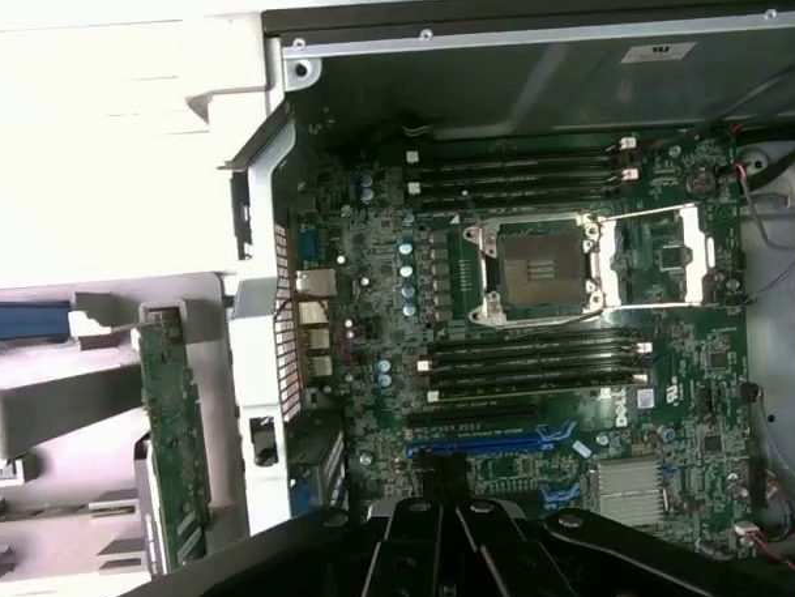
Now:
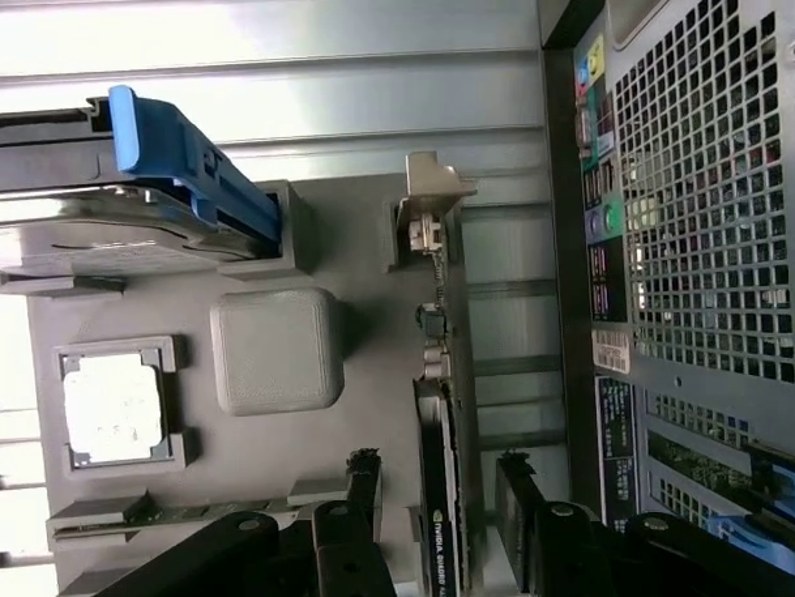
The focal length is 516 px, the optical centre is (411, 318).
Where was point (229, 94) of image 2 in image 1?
[60, 219]
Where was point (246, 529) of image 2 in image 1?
on the gripper
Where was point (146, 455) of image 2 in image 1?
out of view
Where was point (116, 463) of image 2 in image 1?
out of view
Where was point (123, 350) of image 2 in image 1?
out of view
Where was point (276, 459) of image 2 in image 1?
[94, 476]
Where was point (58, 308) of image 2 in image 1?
out of view
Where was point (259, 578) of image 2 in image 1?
on the gripper
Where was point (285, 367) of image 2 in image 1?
out of view
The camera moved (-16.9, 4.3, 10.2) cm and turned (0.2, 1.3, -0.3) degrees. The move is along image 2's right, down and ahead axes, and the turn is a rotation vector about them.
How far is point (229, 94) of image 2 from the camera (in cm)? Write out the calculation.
Match in image 1: (60, 219)
Lens distortion: small
With the camera's turn undone = (60, 219) rotated by (-0.2, -1.3, 0.3) degrees = (43, 217)
Disparity in x = 43 - 229 = -186 px
Pixels from centre = 43 - 411 = -368 px
Depth = (focal length * move right - pixels from centre * move ahead) / disparity = (516 * (-16.9) - (-368) * 10.2) / (-186) = (-8720.4 - (-3753.6)) / (-186) = -4966.8 / (-186) = 26.7 cm
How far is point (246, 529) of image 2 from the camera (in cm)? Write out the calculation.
Match in image 1: it moves with the camera, so can't triangulate
Estimated depth ≈ 9.7 cm
